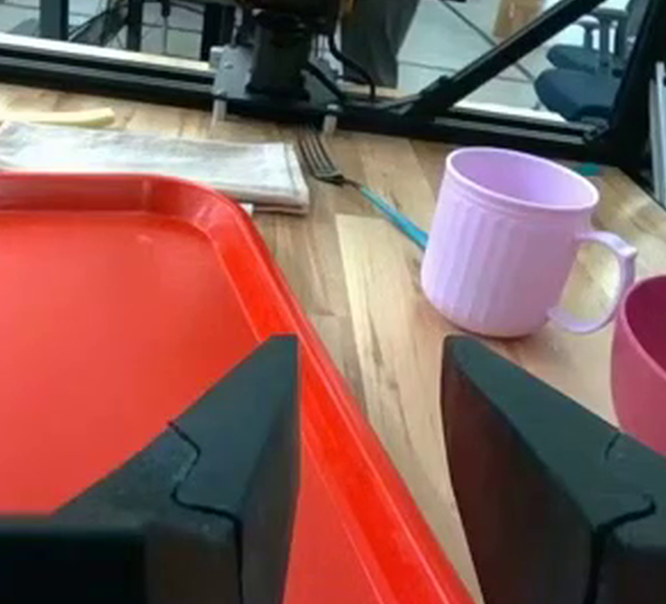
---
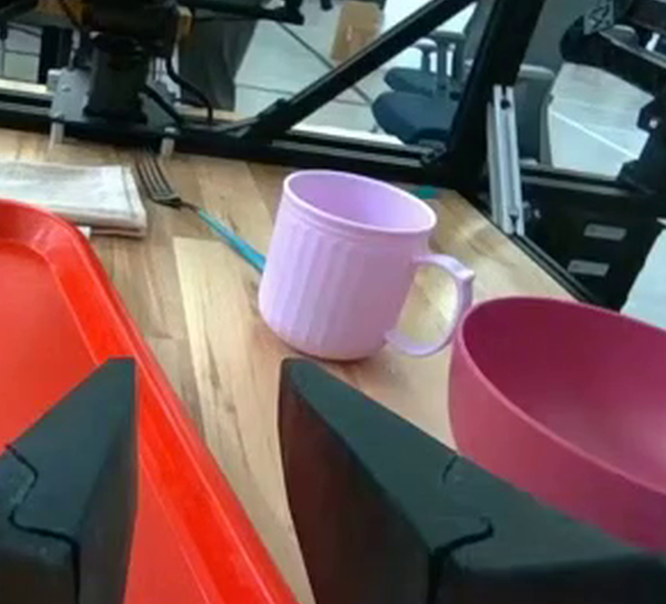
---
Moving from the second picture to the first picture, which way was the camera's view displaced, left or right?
left
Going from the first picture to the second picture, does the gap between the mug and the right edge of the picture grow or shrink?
grow
